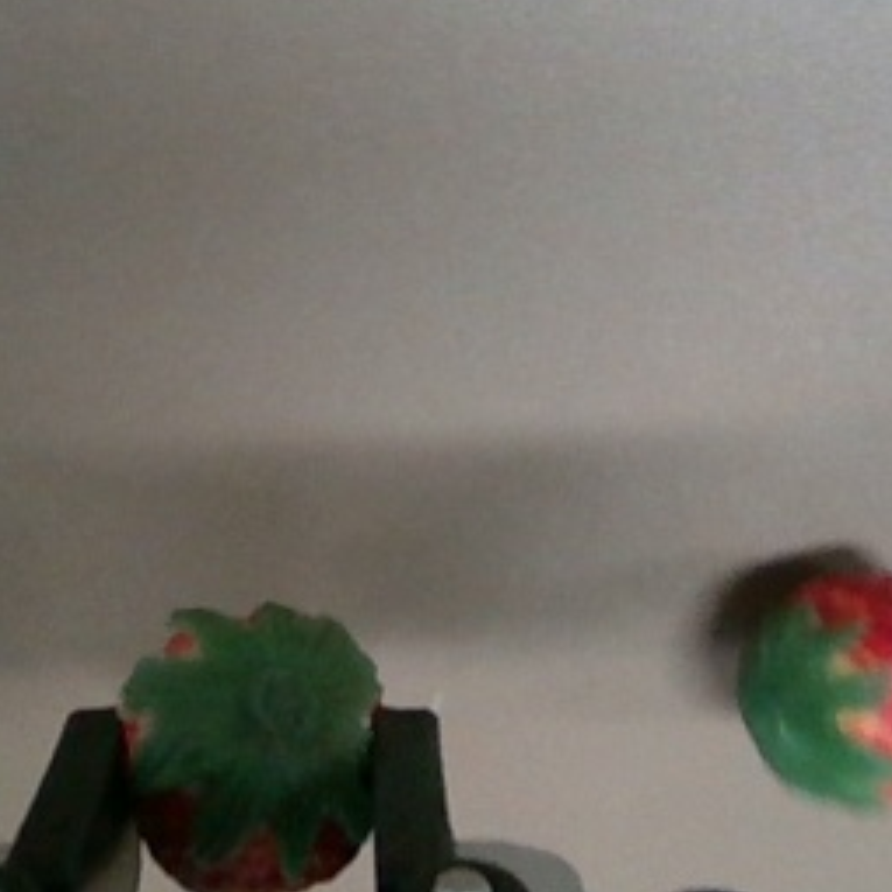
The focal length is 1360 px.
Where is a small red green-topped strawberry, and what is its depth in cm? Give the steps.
Location: (250, 711)
Opposite edges: (132, 763), (369, 742)
Span in pixels = √((369 − 132)² + (763 − 742)²) = 238 px
Real span ≈ 2.5 cm
Depth = focal length × real span / span in pixels = 1360 × 2.5 / 238 = 14.3 cm
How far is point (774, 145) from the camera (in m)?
0.174
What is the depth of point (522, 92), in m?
0.170
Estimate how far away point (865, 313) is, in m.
0.183
